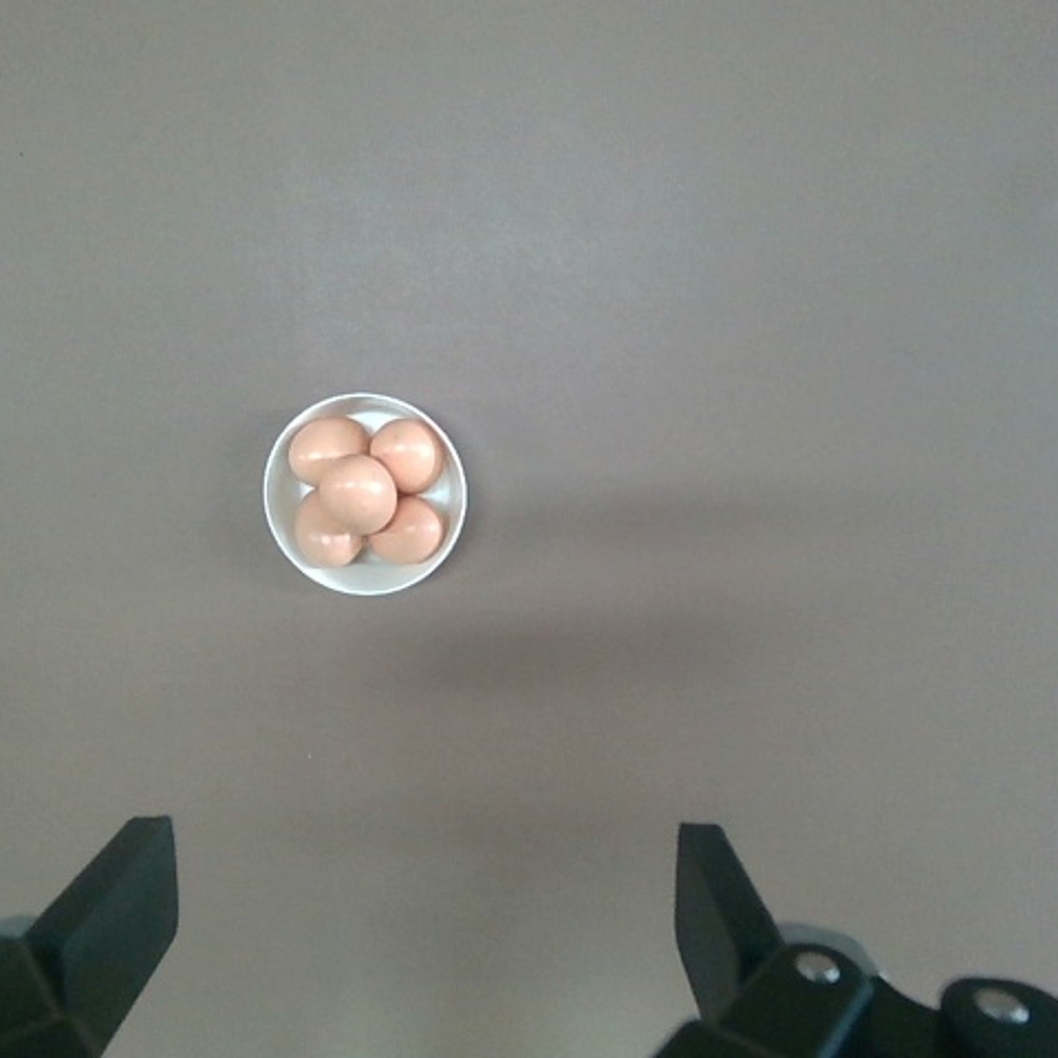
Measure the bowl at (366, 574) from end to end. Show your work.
Actual size ≈ 12.2 cm
Endpoints: (263, 493), (466, 493)
Apparent size = 466 - 263 = 203 px
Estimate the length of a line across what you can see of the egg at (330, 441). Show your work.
Actual size ≈ 4.6 cm
Endpoints: (291, 468), (357, 424)
Apparent size = sqrt((357 - 291)^2 + (468 - 424)^2) = 79 px
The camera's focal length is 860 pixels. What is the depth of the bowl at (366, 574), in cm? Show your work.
Distance from the camera = focal length * actual size / apparent size = 860 * 12.2 / 203 = 51.7 cm
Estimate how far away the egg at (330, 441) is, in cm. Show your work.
Distance from the camera = focal length * actual size / apparent size = 860 * 4.6 / 79 = 50.1 cm
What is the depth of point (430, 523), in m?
0.50
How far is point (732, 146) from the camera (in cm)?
50.5
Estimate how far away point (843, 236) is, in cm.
51.3
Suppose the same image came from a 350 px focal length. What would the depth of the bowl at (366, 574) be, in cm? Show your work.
Distance from the camera = focal length * actual size / apparent size = 350 * 12.2 / 203 = 21.0 cm
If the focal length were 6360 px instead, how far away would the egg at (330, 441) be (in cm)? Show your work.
Distance from the camera = focal length * actual size / apparent size = 6360 * 4.6 / 79 = 370.3 cm
